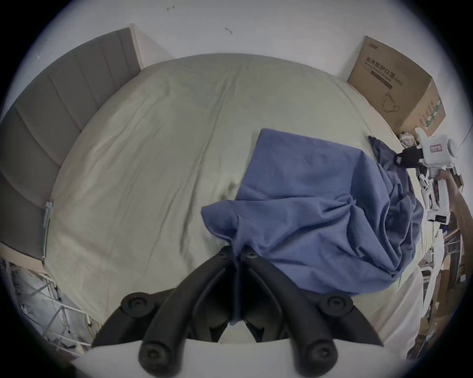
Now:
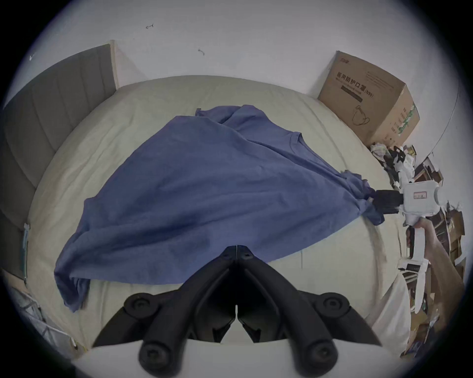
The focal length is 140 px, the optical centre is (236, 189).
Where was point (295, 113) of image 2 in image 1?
[329, 93]
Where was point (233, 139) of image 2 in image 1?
moved
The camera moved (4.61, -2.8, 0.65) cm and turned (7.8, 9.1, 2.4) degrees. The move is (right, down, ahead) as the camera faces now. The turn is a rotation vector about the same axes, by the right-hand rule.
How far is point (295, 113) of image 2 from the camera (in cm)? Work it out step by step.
Match in image 1: (329, 93)
Lens distortion: too large to triangulate
Depth by eye ≈ 48.3 cm
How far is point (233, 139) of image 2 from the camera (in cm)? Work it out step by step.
Match in image 1: it moved, so can't triangulate
Depth by eye ≈ 25.6 cm
